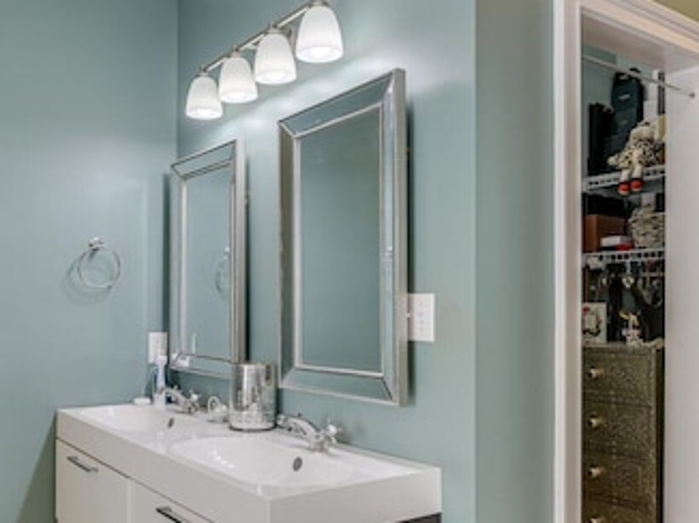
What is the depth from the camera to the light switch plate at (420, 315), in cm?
168.8
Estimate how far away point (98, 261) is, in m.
2.666
